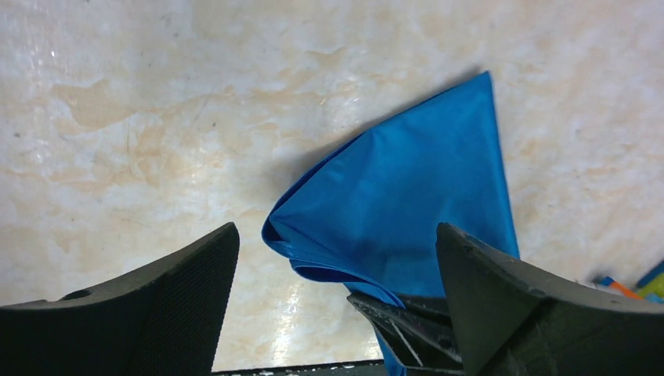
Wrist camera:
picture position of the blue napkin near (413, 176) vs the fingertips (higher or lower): higher
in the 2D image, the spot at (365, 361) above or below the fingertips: below
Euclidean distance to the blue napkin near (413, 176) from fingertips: 16 centimeters
